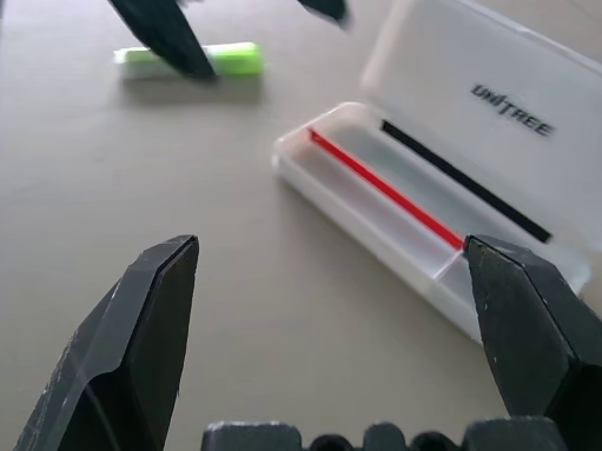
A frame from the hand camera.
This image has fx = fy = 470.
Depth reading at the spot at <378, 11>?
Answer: About 46.7 cm
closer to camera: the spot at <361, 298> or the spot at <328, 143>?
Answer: The spot at <361, 298>
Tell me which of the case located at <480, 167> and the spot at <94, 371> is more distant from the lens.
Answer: The case located at <480, 167>
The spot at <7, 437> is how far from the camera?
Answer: About 19.7 cm
